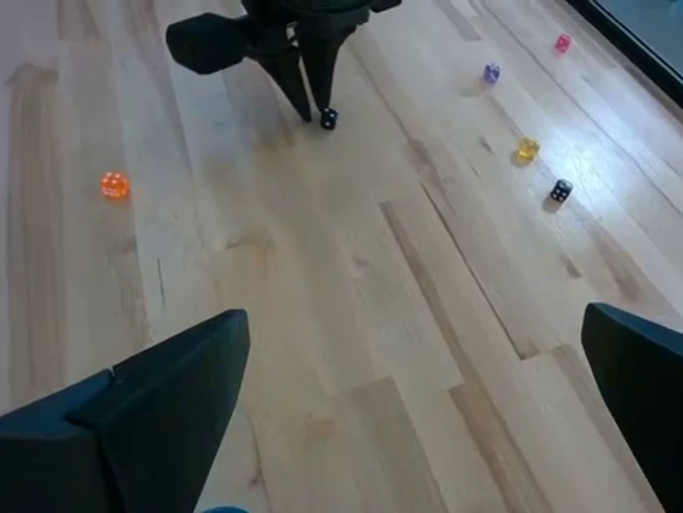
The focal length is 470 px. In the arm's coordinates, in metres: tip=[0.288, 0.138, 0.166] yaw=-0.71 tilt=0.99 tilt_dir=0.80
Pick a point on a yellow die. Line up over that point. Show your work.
Yellow die: pixel (527, 150)
Where the gripper would land: (370, 477)
Error right in the image ≈ 0.143 m
Error up in the image ≈ 0.285 m
Image right, in the arm's axes = (cos(yaw), sin(yaw)) = (cos(-0.71), sin(-0.71)) = (0.758, -0.652)
Image up, in the arm's axes = (-sin(yaw), cos(yaw)) = (0.652, 0.758)
Move = error right × image right + error up × image up = 0.143 × (0.758, -0.652) + 0.285 × (0.652, 0.758) = (0.294, 0.123) m
Target = tip + move = (0.288, 0.138) + (0.294, 0.123) = (0.582, 0.261) m
Length of the move = √(0.294² + 0.123²) = 0.319 m
Lined up already (within 0.02 m)? 0.319 ≥ 0.02, so no
